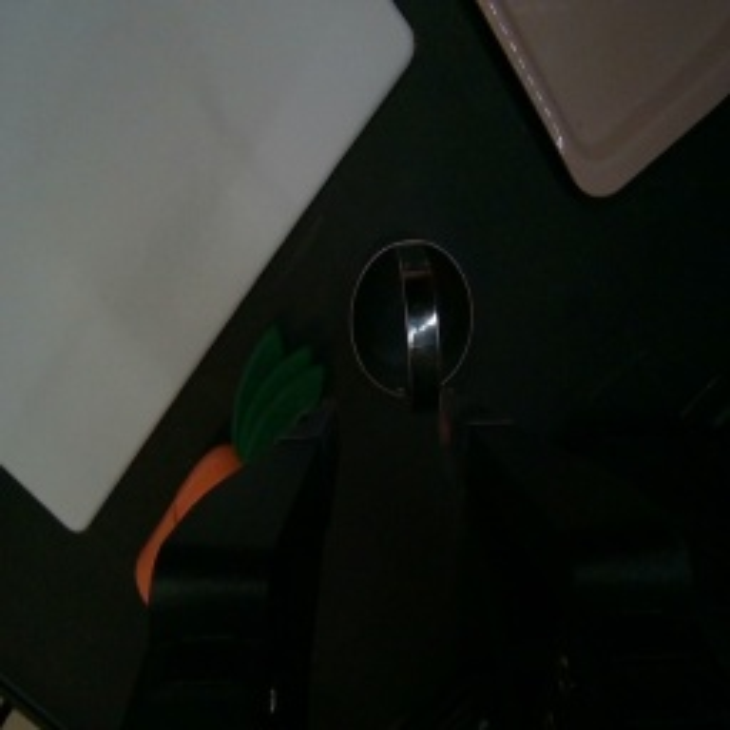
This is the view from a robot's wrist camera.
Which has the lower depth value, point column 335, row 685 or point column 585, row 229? Point column 585, row 229.
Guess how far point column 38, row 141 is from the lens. 20.9 centimetres or so.
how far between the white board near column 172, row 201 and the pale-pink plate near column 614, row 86 About 21.3 centimetres, straight-line.
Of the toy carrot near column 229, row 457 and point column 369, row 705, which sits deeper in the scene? Point column 369, row 705 is the more distant one.
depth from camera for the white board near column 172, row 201 Roughly 21.5 centimetres from the viewpoint.
